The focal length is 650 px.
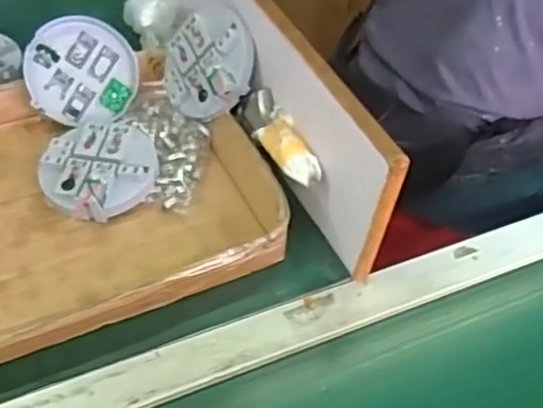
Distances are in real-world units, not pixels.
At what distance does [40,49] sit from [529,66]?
1.775 feet

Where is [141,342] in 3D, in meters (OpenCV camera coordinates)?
(-0.101, 0.108, 0.499)

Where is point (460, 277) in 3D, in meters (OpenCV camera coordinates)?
(0.160, 0.063, 0.563)

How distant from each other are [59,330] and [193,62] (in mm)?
285

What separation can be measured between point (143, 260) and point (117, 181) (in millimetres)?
73

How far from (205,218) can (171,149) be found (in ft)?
0.266

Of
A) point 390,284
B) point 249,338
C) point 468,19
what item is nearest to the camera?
point 249,338

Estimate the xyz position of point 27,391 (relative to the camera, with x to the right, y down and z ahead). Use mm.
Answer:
(-176, 135, 457)

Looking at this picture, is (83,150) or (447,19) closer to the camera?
(83,150)

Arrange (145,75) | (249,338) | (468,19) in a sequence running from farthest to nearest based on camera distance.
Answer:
1. (468,19)
2. (145,75)
3. (249,338)

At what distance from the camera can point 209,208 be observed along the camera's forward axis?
57.7cm

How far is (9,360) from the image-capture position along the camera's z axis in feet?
1.477

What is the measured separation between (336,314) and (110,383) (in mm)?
182

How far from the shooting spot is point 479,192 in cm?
87.3

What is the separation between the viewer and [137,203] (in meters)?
0.559

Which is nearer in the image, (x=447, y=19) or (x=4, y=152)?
(x=4, y=152)

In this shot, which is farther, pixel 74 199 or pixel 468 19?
pixel 468 19

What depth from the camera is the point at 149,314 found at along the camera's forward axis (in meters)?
0.512

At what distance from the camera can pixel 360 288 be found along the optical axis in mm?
549

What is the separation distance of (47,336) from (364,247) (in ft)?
0.828

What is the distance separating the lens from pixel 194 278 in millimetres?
501

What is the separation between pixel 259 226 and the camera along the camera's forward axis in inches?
22.46

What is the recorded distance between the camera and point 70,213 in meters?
0.547
